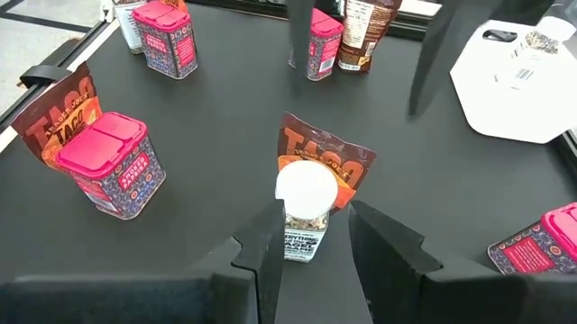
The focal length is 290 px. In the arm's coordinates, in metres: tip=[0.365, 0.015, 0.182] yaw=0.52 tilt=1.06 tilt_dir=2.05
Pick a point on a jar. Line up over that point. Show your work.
Jar: pixel (307, 187)
Where the gripper would land: (284, 322)
Offset right in the image ≈ 0.008 m
Offset up in the image ≈ 0.067 m
Image right, in the arm's axes = (cos(yaw), sin(yaw)) = (cos(0.52), sin(0.52)) = (0.868, 0.497)
Image up, in the arm's axes = (-sin(yaw), cos(yaw)) = (-0.497, 0.868)
Move = offset right × image right + offset up × image up = 0.008 × (0.868, 0.497) + 0.067 × (-0.497, 0.868) = (-0.026, 0.062) m
Target = tip + move = (0.365, 0.015) + (-0.026, 0.062) = (0.339, 0.077) m
Length of the move = √((-0.026)² + 0.062²) = 0.067 m
Lined up already (within 0.02 m)? 0.067 ≥ 0.02, so no
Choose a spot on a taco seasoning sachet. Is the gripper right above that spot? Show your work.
Taco seasoning sachet: pixel (370, 13)
Where the gripper would land: (284, 322)
Offset right in the image ≈ 0.108 m
Offset up in the image ≈ 0.372 m
Image right, in the arm's axes = (cos(yaw), sin(yaw)) = (cos(0.52), sin(0.52)) = (0.868, 0.497)
Image up, in the arm's axes = (-sin(yaw), cos(yaw)) = (-0.497, 0.868)
Move = offset right × image right + offset up × image up = 0.108 × (0.868, 0.497) + 0.372 × (-0.497, 0.868) = (-0.091, 0.377) m
Target = tip + move = (0.365, 0.015) + (-0.091, 0.377) = (0.274, 0.392) m
Length of the move = √((-0.091)² + 0.377²) = 0.388 m
Lined up (within 0.02 m)? 0.388 ≥ 0.02, so no
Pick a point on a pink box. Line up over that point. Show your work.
Pink box: pixel (106, 158)
Where the gripper would land: (284, 322)
Offset right in the image ≈ -0.153 m
Offset up in the image ≈ 0.098 m
Image right, in the arm's axes = (cos(yaw), sin(yaw)) = (cos(0.52), sin(0.52)) = (0.868, 0.497)
Image up, in the arm's axes = (-sin(yaw), cos(yaw)) = (-0.497, 0.868)
Move = offset right × image right + offset up × image up = -0.153 × (0.868, 0.497) + 0.098 × (-0.497, 0.868) = (-0.182, 0.009) m
Target = tip + move = (0.365, 0.015) + (-0.182, 0.009) = (0.183, 0.024) m
Length of the move = √((-0.182)² + 0.009²) = 0.182 m
Lined up already (within 0.02 m)? 0.182 ≥ 0.02, so no
